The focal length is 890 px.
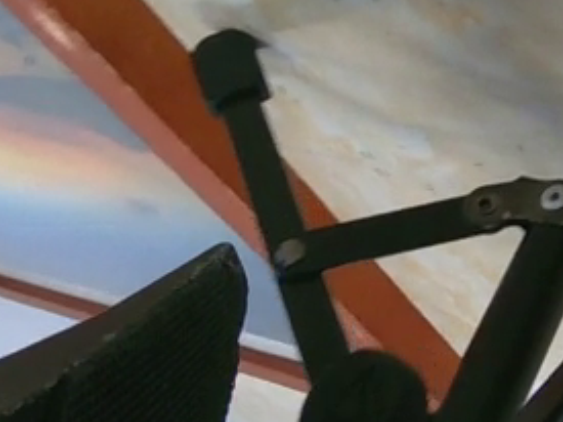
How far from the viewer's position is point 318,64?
0.216 metres

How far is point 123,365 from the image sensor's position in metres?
0.107

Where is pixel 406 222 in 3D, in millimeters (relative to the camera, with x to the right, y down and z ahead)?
(25, 2, 178)

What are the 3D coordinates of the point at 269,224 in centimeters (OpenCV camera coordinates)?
(-0.2, 0.3, 19.2)

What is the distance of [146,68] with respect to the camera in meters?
0.241

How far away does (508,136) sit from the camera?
0.194m

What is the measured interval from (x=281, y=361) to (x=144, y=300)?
30.8cm

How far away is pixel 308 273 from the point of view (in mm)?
180

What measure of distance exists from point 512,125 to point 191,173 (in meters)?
0.108

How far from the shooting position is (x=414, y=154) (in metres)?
0.226

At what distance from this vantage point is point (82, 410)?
98 millimetres

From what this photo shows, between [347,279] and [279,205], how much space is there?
0.104 m

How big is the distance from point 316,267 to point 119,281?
12.62 inches

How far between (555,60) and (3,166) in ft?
0.990

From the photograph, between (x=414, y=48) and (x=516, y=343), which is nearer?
(x=516, y=343)

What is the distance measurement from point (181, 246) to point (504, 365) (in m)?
0.229

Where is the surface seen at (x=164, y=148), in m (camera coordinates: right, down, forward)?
(-0.031, -0.018, 0.260)

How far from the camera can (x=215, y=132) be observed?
0.841 feet

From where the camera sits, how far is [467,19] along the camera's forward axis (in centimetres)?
16.9
